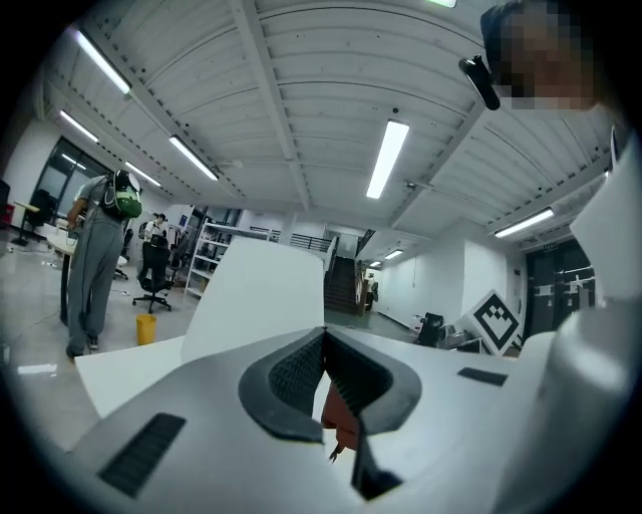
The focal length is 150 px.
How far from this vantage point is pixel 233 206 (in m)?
3.837

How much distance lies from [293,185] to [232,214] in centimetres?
355.2

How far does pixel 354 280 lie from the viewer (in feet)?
16.266

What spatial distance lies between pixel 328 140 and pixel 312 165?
59.9 cm

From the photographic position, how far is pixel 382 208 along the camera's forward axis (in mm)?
2990

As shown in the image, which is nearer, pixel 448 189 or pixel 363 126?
pixel 363 126

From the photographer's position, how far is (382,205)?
2.896 metres

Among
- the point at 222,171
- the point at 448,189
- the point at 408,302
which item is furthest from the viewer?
the point at 408,302

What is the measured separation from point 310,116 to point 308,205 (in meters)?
2.015

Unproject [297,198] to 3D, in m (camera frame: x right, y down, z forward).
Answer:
(-0.580, -1.345, 3.444)

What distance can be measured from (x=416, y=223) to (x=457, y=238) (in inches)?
36.84

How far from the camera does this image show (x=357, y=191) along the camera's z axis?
8.861ft

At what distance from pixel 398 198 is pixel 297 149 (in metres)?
1.943

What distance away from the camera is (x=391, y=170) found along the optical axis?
1505 millimetres

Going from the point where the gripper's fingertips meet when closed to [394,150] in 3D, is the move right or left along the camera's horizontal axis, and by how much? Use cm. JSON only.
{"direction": "right", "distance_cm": 71.2}

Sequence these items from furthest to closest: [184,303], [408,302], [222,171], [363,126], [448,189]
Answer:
[408,302], [222,171], [184,303], [448,189], [363,126]

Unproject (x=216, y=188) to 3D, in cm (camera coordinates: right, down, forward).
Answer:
(-287.1, -181.4, 343.7)

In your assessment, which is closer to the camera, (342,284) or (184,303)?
(184,303)

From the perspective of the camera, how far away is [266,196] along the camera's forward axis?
3.607 m

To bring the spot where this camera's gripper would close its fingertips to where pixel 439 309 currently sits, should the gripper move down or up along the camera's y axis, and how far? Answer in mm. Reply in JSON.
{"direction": "down", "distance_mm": 1062}

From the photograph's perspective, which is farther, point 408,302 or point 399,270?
point 399,270

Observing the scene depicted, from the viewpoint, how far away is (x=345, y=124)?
1471 mm

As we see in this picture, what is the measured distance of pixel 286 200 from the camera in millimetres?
3635

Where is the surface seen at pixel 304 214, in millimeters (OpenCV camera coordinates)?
(-424, -986, 3592)

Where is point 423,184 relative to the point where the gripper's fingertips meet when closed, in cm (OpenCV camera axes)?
(138.9, -102.4, 163.1)

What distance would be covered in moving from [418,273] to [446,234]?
1259mm

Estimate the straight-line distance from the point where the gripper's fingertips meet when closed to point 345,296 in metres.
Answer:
4.944
